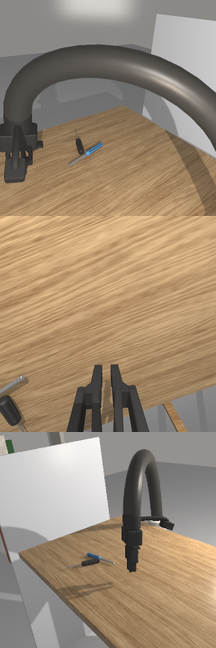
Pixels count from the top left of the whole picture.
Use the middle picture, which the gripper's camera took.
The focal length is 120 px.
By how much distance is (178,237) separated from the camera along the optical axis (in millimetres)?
139

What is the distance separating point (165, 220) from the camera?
131 mm

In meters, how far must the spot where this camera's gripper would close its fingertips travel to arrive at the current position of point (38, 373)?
0.124

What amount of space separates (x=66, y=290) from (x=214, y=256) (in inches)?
7.63

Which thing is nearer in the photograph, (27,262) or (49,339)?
(27,262)

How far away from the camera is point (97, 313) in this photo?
6.66 inches

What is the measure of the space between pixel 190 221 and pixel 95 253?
11.1 cm

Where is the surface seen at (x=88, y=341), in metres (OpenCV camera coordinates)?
(-0.030, 0.028, 0.188)

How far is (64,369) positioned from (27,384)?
7.3 cm

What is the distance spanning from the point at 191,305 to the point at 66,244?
18.8 centimetres

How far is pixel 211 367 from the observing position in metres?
0.258

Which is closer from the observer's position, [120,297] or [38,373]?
[120,297]

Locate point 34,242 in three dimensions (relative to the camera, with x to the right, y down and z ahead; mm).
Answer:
(-77, -84, 125)

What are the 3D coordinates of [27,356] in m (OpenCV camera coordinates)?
(-0.125, 0.050, 0.186)

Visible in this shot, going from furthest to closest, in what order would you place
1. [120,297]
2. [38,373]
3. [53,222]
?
1. [38,373]
2. [120,297]
3. [53,222]

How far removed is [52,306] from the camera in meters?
0.156

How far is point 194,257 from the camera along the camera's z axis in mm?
152

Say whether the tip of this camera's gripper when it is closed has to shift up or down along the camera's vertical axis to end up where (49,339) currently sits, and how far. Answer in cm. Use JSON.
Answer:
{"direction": "up", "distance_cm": 4.2}

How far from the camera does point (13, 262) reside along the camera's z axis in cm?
13.0

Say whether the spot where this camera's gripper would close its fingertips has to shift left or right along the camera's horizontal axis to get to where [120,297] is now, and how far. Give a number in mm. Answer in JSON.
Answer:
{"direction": "right", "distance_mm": 19}

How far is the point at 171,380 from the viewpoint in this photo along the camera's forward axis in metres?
0.261

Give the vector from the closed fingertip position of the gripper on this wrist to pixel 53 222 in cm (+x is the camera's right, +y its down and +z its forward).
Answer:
(-5.3, -16.6, -4.5)

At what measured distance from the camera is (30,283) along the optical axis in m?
0.141

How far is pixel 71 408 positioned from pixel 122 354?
175 millimetres

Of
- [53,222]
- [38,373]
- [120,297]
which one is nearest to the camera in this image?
[53,222]

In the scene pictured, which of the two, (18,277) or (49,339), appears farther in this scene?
(49,339)

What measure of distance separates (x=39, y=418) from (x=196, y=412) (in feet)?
9.202
